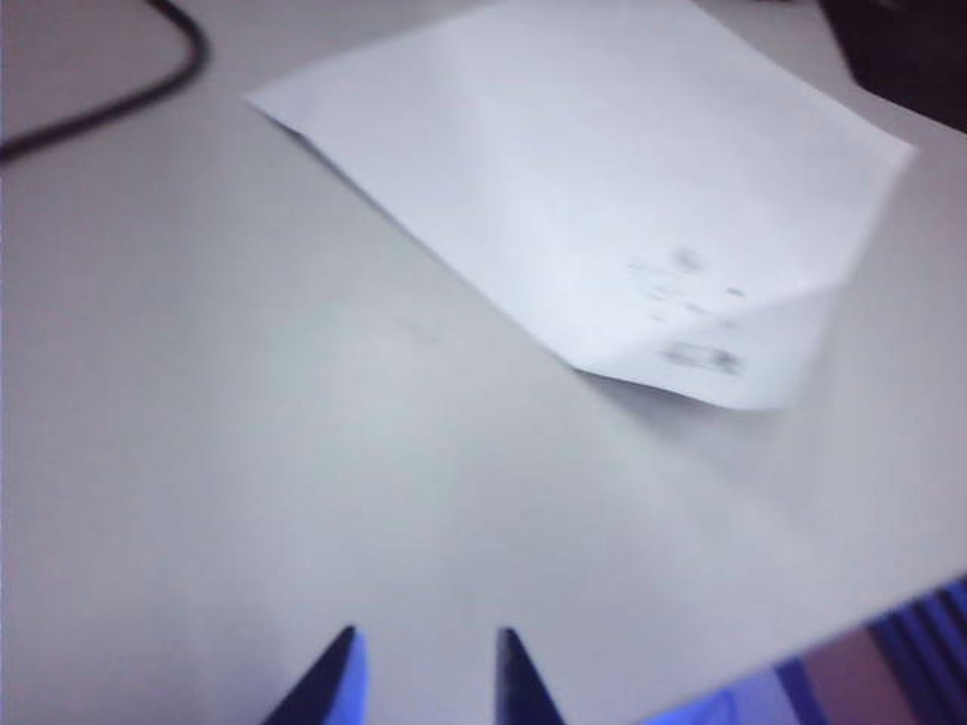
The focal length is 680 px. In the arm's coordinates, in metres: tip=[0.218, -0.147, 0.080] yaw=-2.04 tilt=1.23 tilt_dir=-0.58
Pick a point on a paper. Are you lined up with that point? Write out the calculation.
Paper: pixel (605, 198)
Spot straight below the gripper: below the picture
Error right in the picture ≈ 0.069 m
Error up in the picture ≈ 0.196 m
Picture right, in the arm's axes = (cos(yaw), sin(yaw)) = (cos(-2.04), sin(-2.04)) = (-0.452, -0.892)
Picture up, in the arm's axes = (-sin(yaw), cos(yaw)) = (0.892, -0.452)
Move = error right × picture right + error up × picture up = 0.069 × (-0.452, -0.892) + 0.196 × (0.892, -0.452) = (0.144, -0.150) m
Goal = tip + move = (0.218, -0.147) + (0.144, -0.150) = (0.362, -0.297) m
Distance to move = √(0.144² + (-0.150)²) = 0.208 m
Lined up (within 0.02 m)? 0.208 ≥ 0.02, so no
